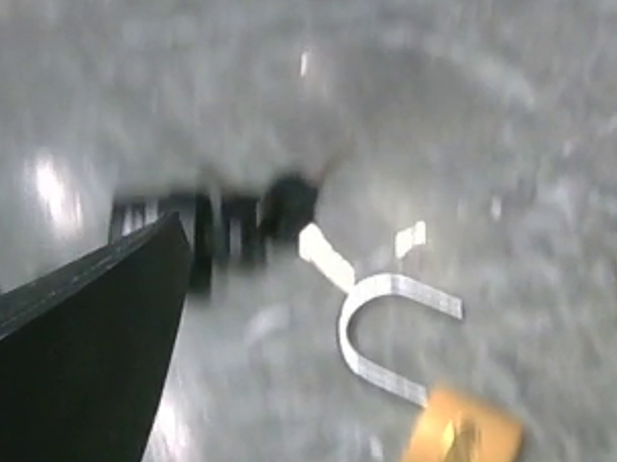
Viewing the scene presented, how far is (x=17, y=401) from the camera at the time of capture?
10.0 centimetres

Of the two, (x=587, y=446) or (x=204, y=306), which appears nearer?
(x=587, y=446)

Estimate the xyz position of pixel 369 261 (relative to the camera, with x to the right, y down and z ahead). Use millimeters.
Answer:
(34, 16, 443)

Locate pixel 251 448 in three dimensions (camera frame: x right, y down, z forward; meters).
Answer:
(-0.027, 0.109, 0.428)

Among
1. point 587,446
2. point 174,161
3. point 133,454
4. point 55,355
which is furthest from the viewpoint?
point 174,161

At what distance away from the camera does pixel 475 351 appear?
16.69 inches

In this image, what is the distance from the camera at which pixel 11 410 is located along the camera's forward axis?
0.099 meters

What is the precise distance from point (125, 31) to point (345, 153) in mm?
157

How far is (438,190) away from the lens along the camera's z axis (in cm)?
44.8

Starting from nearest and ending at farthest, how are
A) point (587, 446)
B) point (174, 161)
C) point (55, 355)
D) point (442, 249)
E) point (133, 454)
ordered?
point (55, 355)
point (133, 454)
point (587, 446)
point (442, 249)
point (174, 161)

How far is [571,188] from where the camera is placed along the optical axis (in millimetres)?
438

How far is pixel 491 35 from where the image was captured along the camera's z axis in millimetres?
467

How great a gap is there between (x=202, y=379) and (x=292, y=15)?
217 millimetres

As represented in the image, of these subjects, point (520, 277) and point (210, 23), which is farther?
point (210, 23)

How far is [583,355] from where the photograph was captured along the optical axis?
16.35 inches

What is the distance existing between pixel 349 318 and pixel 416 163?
94mm

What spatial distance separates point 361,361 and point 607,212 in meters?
0.158

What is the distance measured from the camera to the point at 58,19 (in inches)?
19.90

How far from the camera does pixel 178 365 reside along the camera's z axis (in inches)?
17.46

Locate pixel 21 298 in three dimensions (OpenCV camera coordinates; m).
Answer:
(-0.036, 0.008, 0.111)

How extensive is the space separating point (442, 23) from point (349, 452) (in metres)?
0.250

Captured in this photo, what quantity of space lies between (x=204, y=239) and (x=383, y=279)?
0.097 metres

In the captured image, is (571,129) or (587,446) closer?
(587,446)
